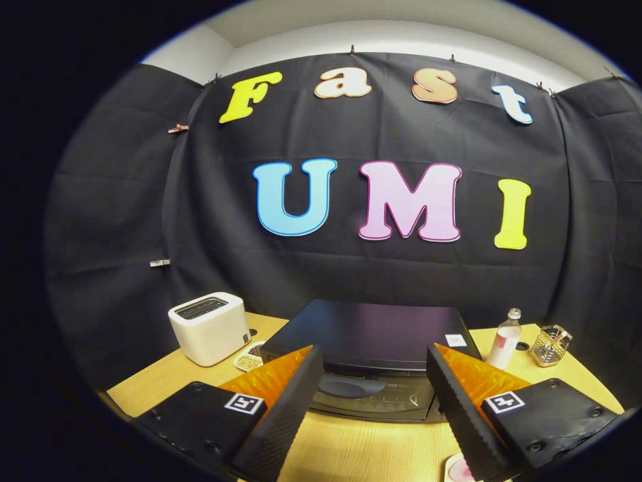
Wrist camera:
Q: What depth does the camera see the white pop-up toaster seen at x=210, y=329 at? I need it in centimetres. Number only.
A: 46.8
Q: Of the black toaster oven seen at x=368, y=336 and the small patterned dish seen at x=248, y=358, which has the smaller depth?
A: black toaster oven
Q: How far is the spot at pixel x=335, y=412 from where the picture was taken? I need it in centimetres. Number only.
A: 29.4
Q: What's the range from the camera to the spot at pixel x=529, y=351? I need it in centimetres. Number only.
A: 36.1
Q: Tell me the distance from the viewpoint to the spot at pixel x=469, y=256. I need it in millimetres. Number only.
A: 694
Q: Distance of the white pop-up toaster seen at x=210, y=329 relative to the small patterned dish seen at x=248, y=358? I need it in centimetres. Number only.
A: 13.1
